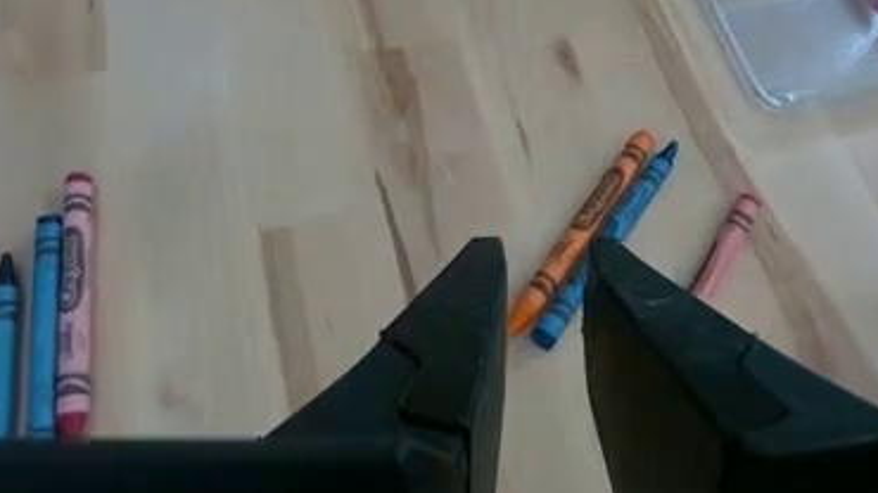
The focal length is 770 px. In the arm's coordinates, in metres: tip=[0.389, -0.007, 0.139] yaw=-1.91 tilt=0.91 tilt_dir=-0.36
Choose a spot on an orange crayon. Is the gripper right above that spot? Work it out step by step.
Orange crayon: pixel (565, 254)
Spot straight below the gripper: (506, 460)
Error right in the picture ≈ 0.020 m
Error up in the picture ≈ 0.063 m
Picture right, in the arm's axes = (cos(yaw), sin(yaw)) = (cos(-1.91), sin(-1.91)) = (-0.333, -0.943)
Picture up, in the arm's axes = (-sin(yaw), cos(yaw)) = (0.943, -0.333)
Move = error right · picture right + error up · picture up = 0.020 · (-0.333, -0.943) + 0.063 · (0.943, -0.333) = (0.053, -0.040) m
Target = tip + move = (0.389, -0.007) + (0.053, -0.040) = (0.442, -0.047) m
Distance to move = √(0.053² + (-0.040)²) = 0.066 m
Lined up (within 0.02 m)? 0.066 ≥ 0.02, so no
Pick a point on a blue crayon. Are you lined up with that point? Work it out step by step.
Blue crayon: pixel (622, 219)
Spot straight below the gripper: (506, 460)
Error right in the picture ≈ 0.041 m
Error up in the picture ≈ 0.077 m
Picture right, in the arm's axes = (cos(yaw), sin(yaw)) = (cos(-1.91), sin(-1.91)) = (-0.333, -0.943)
Picture up, in the arm's axes = (-sin(yaw), cos(yaw)) = (0.943, -0.333)
Move = error right · picture right + error up · picture up = 0.041 · (-0.333, -0.943) + 0.077 · (0.943, -0.333) = (0.059, -0.064) m
Target = tip + move = (0.389, -0.007) + (0.059, -0.064) = (0.448, -0.071) m
Distance to move = √(0.059² + (-0.064)²) = 0.087 m
Lined up (within 0.02 m)? 0.087 ≥ 0.02, so no
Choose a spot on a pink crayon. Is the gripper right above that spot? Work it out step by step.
Pink crayon: pixel (74, 323)
Spot straight below the gripper: (506, 460)
Error right in the picture ≈ -0.133 m
Error up in the picture ≈ 0.036 m
Picture right, in the arm's axes = (cos(yaw), sin(yaw)) = (cos(-1.91), sin(-1.91)) = (-0.333, -0.943)
Picture up, in the arm's axes = (-sin(yaw), cos(yaw)) = (0.943, -0.333)
Move = error right · picture right + error up · picture up = -0.133 · (-0.333, -0.943) + 0.036 · (0.943, -0.333) = (0.078, 0.113) m
Target = tip + move = (0.389, -0.007) + (0.078, 0.113) = (0.467, 0.106) m
Distance to move = √(0.078² + 0.113²) = 0.137 m
Lined up (within 0.02 m)? 0.137 ≥ 0.02, so no
